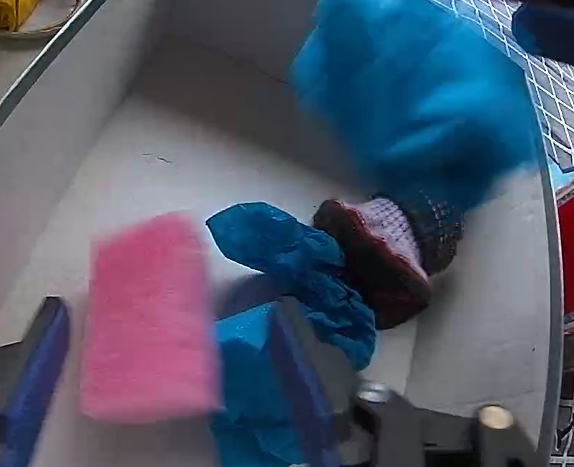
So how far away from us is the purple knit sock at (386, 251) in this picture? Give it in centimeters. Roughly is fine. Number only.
18
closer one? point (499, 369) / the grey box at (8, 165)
grey box at (8, 165)
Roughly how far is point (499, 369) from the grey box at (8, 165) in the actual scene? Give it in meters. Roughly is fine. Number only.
0.19
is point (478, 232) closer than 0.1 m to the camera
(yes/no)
no
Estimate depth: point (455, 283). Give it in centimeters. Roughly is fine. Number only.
22
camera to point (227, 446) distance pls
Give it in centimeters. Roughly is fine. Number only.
16
